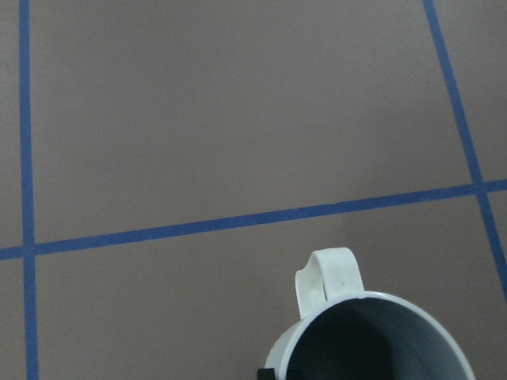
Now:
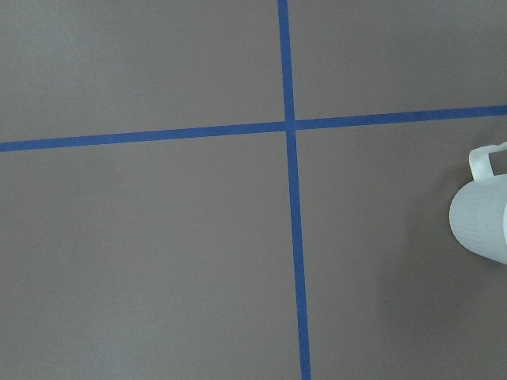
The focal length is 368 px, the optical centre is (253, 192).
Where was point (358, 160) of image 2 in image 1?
[107, 287]
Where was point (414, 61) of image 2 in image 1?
[169, 170]
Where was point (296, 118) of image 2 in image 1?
[36, 242]
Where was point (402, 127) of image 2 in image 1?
[158, 245]
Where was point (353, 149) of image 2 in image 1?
[102, 274]
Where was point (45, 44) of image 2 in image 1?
out of view
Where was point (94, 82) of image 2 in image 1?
out of view
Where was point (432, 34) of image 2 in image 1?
[187, 141]
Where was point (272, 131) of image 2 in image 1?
[8, 259]
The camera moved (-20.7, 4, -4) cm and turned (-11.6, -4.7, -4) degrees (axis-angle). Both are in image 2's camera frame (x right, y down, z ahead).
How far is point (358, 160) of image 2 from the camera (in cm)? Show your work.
In image 1: (107, 287)
Lens distortion: small
With the camera's turn undone = (107, 287) rotated by (11.6, 4.7, 4) degrees = (141, 200)
Shift in x = 141 − 358 = -217 px
Pixels from centre = 141 − 253 = -112 px
Depth = (focal length × move right − pixels from centre × move ahead) / shift = (368 × (-20.7) − (-112) × (-4)) / (-217) = (-7617.6 − 448) / (-217) = -8065.6 / (-217) = 37.2 cm
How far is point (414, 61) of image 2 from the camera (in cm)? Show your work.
In image 1: (169, 170)
Lens distortion: small
With the camera's turn undone = (169, 170) rotated by (11.6, 4.7, 4) degrees = (202, 89)
Shift in x = 202 − 414 = -212 px
Pixels from centre = 202 − 253 = -51 px
Depth = (focal length × move right − pixels from centre × move ahead) / shift = (368 × (-20.7) − (-51) × (-4)) / (-212) = (-7617.6 − 204) / (-212) = -7821.6 / (-212) = 36.9 cm
